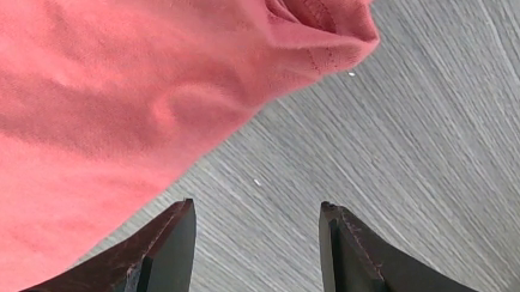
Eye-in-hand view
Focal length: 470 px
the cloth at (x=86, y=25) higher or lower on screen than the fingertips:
higher
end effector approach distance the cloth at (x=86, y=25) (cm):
4.7
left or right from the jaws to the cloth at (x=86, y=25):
left
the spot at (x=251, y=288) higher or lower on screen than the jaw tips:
lower
